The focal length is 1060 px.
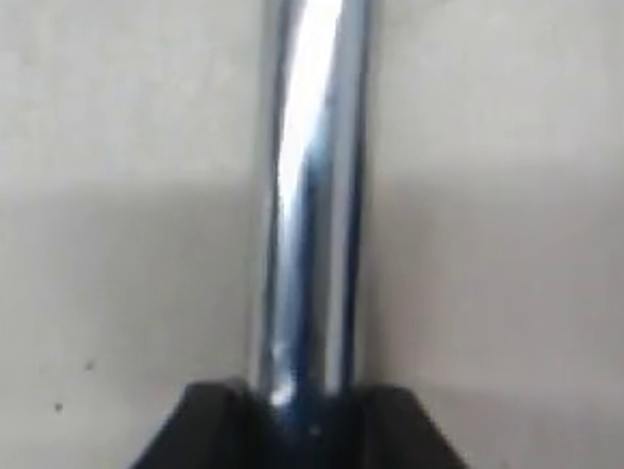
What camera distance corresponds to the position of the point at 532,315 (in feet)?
0.439

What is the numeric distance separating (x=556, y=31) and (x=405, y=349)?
44 millimetres

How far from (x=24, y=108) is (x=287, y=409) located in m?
0.050

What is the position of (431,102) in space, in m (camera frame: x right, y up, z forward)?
(0.015, 0.017, 0.133)

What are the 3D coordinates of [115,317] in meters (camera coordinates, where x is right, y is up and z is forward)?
(-0.024, -0.010, 0.130)

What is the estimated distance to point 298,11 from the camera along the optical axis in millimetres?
117

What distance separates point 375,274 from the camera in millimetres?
133

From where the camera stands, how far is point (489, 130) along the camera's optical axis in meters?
0.133

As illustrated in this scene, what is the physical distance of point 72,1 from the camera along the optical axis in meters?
0.129

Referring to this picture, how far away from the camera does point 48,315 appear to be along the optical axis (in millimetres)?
130

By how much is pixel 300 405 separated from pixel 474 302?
0.100 ft

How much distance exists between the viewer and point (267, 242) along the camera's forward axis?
0.385 ft

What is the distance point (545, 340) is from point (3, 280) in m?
0.068

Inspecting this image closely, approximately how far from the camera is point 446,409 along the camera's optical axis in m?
0.134

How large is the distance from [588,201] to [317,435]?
0.046 meters

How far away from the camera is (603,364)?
134mm

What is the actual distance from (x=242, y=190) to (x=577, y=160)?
0.042 metres

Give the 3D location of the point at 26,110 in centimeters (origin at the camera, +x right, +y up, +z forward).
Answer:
(-3.5, 1.5, 12.9)
